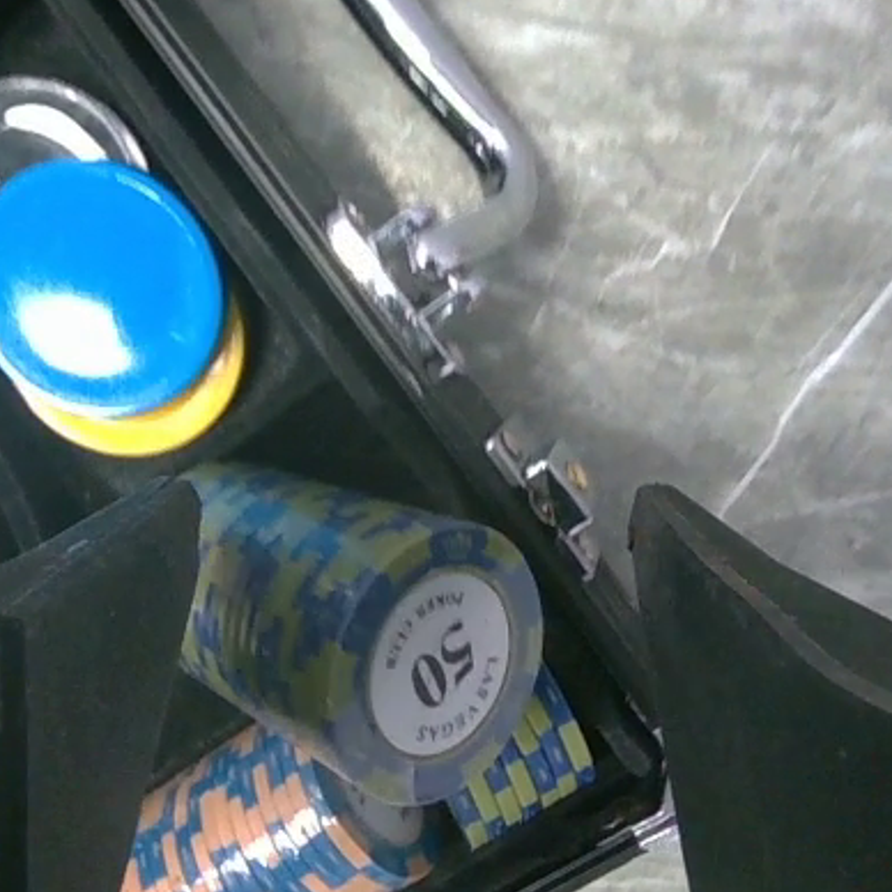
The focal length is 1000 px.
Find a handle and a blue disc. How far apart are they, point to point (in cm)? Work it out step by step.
Handle: pixel (454, 240), depth: about 16.7 cm
Blue disc: pixel (88, 267), depth: about 18.5 cm
Offset in the image plane: about 6.8 cm
Depth offset = 18.5 - 16.7 = 1.8 cm
Total distance = sqrt(offset in the image plane^2 + depth offset^2) = sqrt(6.8^2 + 1.8^2) = 7.0 cm
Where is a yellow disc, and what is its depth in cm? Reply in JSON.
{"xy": [141, 435], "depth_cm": 19.8}
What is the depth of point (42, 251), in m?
0.19
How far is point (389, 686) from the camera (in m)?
0.13
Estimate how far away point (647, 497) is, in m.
0.14
